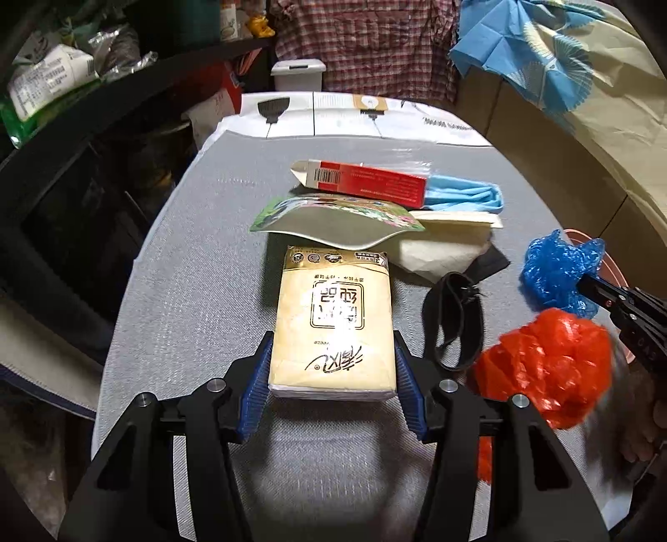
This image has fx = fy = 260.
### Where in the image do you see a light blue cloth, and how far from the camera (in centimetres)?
(462, 195), 20.5 centimeters

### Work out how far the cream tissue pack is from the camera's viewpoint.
10.7 centimeters.

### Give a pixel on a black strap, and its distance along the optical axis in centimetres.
(454, 325), 14.6 centimeters

